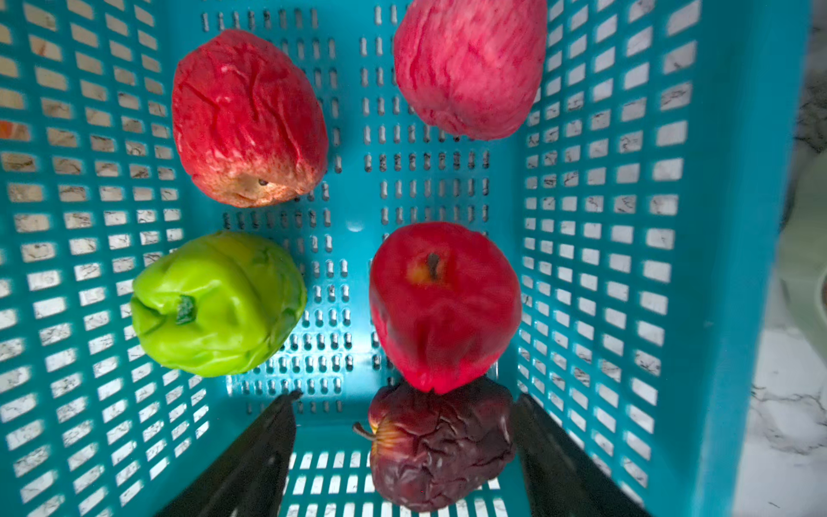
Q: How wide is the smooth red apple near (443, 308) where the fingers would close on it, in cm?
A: 6.5 centimeters.
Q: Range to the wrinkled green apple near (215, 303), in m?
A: 0.129 meters.
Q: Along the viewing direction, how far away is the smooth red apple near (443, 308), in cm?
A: 11.6 centimeters.
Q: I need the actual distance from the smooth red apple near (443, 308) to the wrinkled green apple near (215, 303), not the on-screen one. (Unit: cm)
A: 10.1 centimeters.
